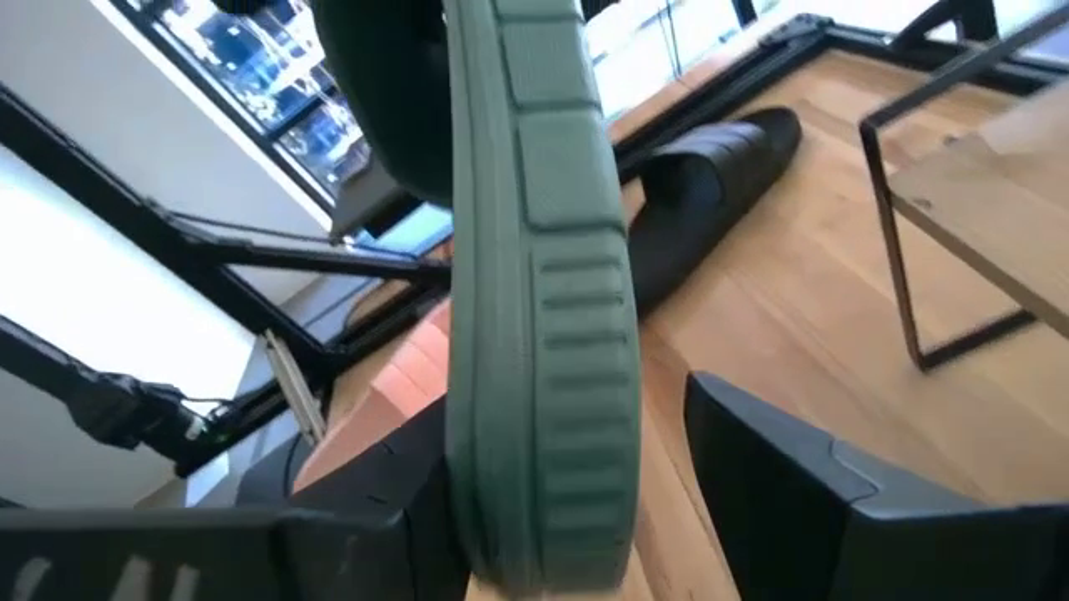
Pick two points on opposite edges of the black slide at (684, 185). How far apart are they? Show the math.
Actual size ~ 9.8 cm
Edges: (651, 155), (730, 227)
Size in pixels = sqrt((730 - 651)**2 + (227 - 155)**2) = 107 px
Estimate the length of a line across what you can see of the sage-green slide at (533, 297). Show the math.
Actual size ~ 2.5 cm
Edges: (453, 298), (632, 296)
Size in pixels = sqrt((632 - 453)**2 + (298 - 296)**2) = 179 px
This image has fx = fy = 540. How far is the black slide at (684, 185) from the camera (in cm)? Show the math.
Distance = focal length * actual size / size in pixels = 540 * 9.8 / 107 = 49.5 cm
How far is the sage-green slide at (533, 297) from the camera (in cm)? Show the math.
Distance = focal length * actual size / size in pixels = 540 * 2.5 / 179 = 7.5 cm
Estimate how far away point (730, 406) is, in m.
0.086
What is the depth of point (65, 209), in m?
2.443
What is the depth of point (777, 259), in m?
0.435
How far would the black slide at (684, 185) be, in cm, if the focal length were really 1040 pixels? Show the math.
Distance = focal length * actual size / size in pixels = 1040 * 9.8 / 107 = 95.3 cm
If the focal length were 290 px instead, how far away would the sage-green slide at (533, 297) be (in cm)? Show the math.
Distance = focal length * actual size / size in pixels = 290 * 2.5 / 179 = 4.1 cm
